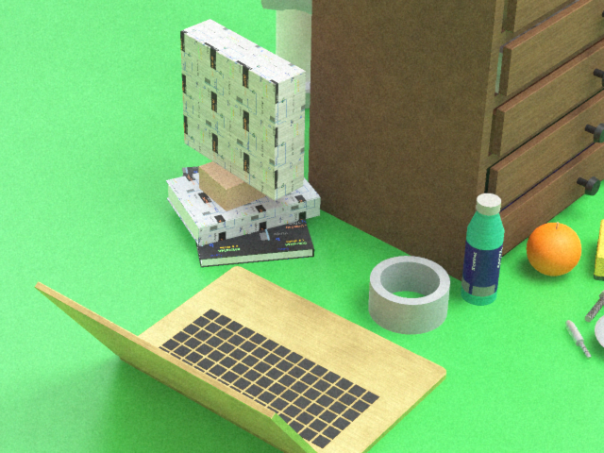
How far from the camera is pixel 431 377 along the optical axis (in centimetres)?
173.3

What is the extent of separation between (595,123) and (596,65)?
0.101 metres

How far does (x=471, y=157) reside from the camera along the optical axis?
1.799 m

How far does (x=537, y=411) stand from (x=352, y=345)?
239 mm

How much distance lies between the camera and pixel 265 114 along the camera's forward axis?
184.8 cm

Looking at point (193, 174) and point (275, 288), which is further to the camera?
point (193, 174)

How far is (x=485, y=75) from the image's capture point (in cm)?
172.5

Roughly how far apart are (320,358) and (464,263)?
0.236m

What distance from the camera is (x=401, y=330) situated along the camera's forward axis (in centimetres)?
181.6

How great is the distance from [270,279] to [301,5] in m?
0.485

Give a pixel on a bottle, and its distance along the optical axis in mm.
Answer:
(483, 252), 1818 mm

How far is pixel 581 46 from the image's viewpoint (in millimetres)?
1855

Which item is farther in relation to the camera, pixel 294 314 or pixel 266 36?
pixel 266 36

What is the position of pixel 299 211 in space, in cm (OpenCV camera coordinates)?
(-0.3, -2.0, 198.4)

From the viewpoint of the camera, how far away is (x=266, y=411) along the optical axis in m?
1.432

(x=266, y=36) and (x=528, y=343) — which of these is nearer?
(x=528, y=343)

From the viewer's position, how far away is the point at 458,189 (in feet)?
6.032

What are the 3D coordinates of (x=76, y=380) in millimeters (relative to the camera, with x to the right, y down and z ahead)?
(-271, 185, 1738)

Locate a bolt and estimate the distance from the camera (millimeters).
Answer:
(595,308), 1848 millimeters
